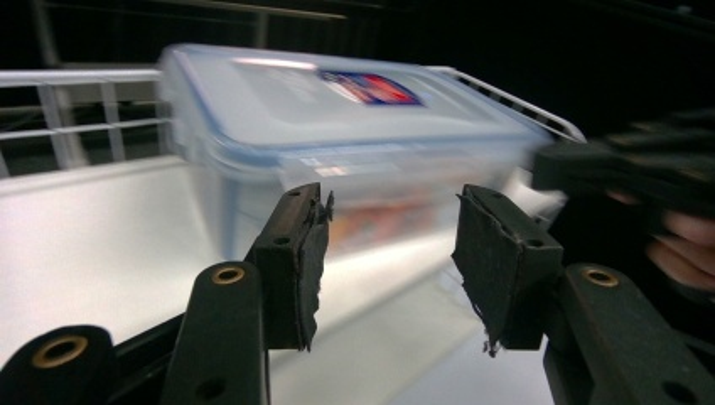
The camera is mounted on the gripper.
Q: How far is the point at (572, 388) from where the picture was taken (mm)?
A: 63 millimeters
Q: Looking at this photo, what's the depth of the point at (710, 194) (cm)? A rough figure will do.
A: 17 centimeters
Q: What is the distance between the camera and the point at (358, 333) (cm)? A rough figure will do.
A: 37 centimeters
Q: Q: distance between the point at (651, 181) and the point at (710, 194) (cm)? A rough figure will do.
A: 2 centimeters
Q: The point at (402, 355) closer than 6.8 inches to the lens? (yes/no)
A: no
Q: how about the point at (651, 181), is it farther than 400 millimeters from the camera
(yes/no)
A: no
